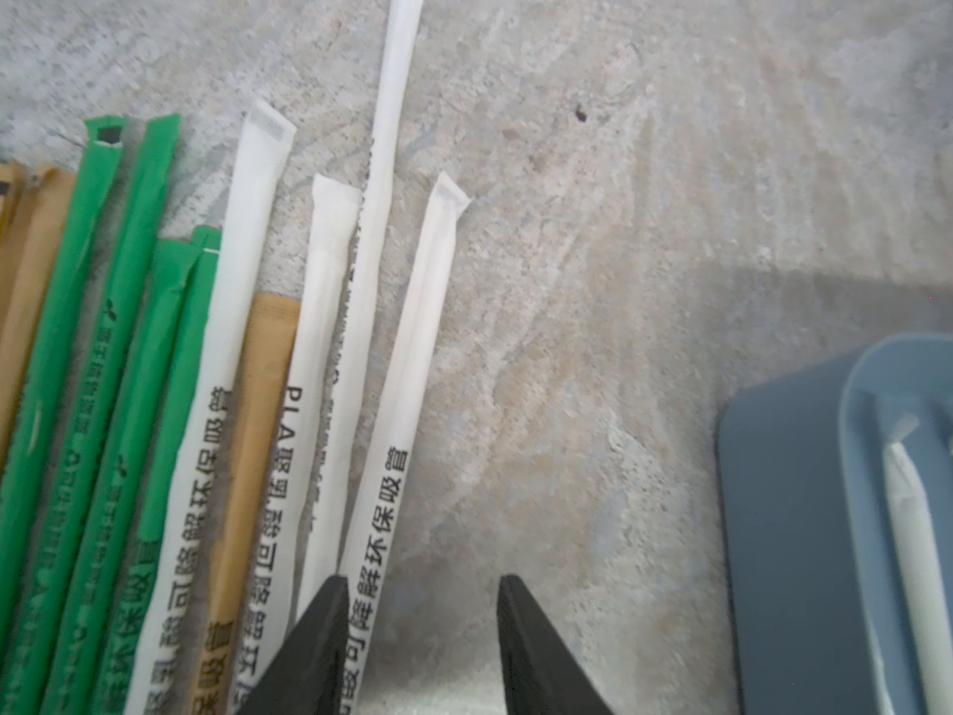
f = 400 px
Q1. In the wrist image, what vertical offset does the outermost white printed straw at (394,434) have from the end effector's pointing axis, in centimeters? Digits only. Use signs: + is down.
A1. -1.8

Q2. The gripper needs to line up with the outermost white printed straw at (394,434); what side-to-side move does that take, in centimeters? Digits only. Use signs: + is right.
A2. -1.0

Q3. Distance from the jaw tips to the outermost white printed straw at (394,434) along the approach axis, in centimeters? Digits only.
A3. 3.4

